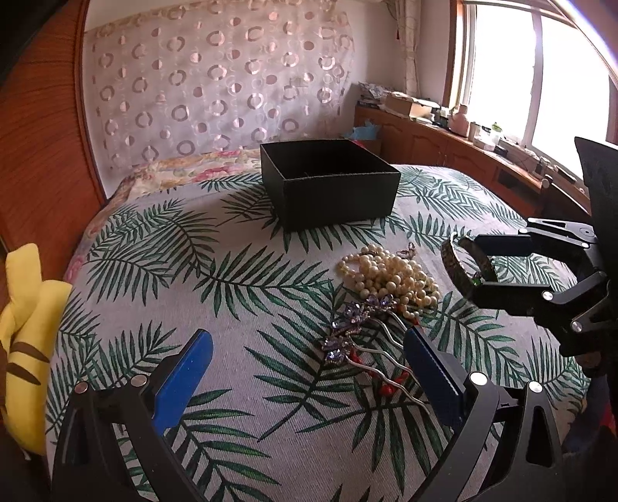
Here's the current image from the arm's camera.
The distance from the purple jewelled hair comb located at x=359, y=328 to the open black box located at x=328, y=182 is 12.8 centimetres.
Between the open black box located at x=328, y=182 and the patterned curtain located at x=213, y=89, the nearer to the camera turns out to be the open black box.
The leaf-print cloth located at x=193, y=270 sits 19.0 centimetres from the camera.
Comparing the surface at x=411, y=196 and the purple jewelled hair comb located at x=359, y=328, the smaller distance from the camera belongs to the purple jewelled hair comb located at x=359, y=328.
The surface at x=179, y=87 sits 126.7 centimetres from the camera.
